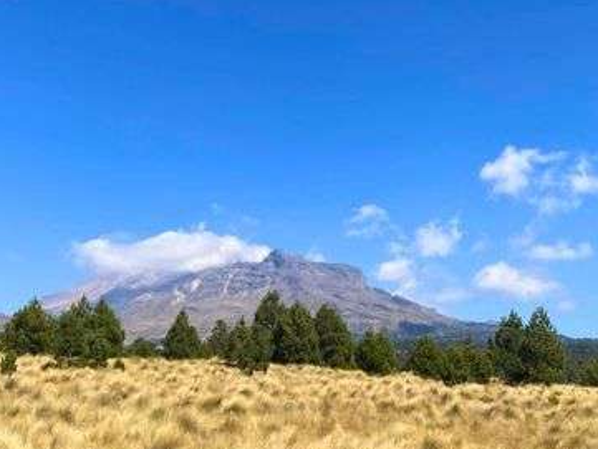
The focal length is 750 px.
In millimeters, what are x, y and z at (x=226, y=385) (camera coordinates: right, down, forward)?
(-2555, 5786, 26757)

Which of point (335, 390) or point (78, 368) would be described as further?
point (78, 368)

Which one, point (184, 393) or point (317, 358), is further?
point (317, 358)

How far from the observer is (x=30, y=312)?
42.9m

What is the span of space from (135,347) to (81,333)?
12395 mm

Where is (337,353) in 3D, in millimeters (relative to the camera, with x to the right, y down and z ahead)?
(2784, 9319, 53053)

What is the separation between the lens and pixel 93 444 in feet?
35.5

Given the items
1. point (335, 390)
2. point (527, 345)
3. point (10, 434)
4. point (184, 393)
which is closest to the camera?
point (10, 434)

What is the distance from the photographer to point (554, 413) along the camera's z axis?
2156 centimetres

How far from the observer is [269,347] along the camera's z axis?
5001 cm

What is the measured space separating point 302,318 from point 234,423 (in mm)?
37794

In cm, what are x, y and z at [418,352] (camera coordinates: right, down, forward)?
(768, 824, 4717)

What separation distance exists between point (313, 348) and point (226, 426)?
124 feet

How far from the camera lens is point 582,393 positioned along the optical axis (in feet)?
109

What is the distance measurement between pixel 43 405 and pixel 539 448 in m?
10.9

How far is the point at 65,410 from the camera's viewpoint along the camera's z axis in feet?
53.3

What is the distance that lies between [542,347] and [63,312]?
28.9m

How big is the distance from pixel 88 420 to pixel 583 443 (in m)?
9.60

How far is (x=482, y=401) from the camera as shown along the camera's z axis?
25365 mm

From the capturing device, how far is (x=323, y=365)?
170 feet

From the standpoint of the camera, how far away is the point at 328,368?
4836 cm

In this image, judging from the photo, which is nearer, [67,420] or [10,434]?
[10,434]

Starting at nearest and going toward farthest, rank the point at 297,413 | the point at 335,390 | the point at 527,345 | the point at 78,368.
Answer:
the point at 297,413 < the point at 335,390 < the point at 78,368 < the point at 527,345
